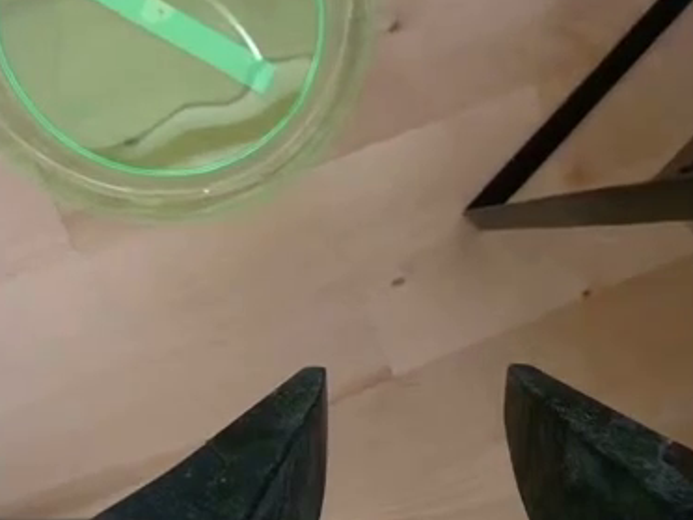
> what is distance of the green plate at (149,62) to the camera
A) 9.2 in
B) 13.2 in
A
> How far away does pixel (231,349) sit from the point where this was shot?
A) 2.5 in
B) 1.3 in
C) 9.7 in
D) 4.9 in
C
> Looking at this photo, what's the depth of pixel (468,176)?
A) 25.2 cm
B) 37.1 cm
A
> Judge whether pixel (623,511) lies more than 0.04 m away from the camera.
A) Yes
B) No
A
